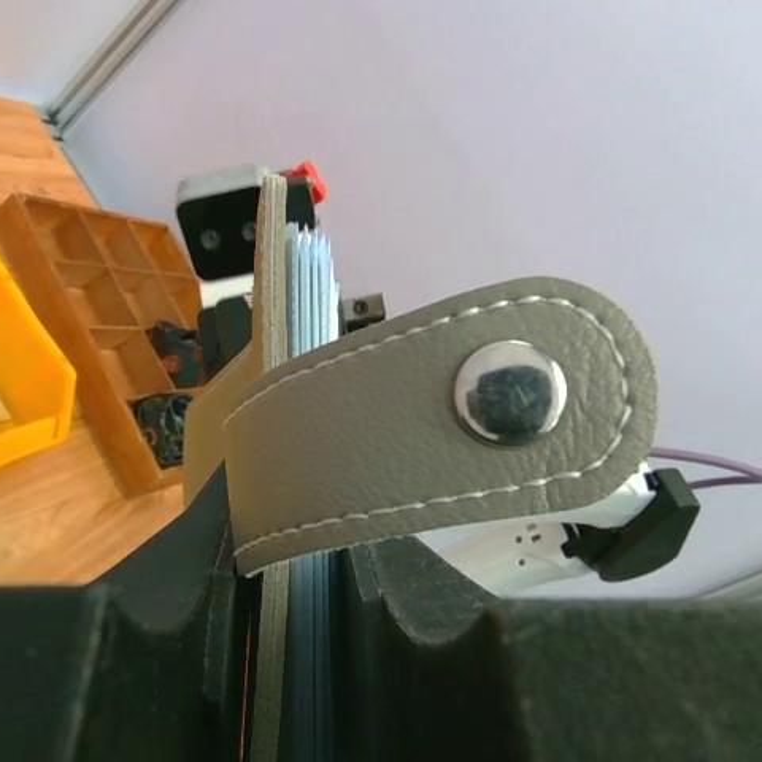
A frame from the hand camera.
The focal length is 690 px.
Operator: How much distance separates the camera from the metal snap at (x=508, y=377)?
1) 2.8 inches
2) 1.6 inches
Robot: 1)
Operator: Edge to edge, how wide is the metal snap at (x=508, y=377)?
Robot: 0.4 inches.
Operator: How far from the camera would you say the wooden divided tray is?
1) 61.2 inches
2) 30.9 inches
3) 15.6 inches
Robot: 2)
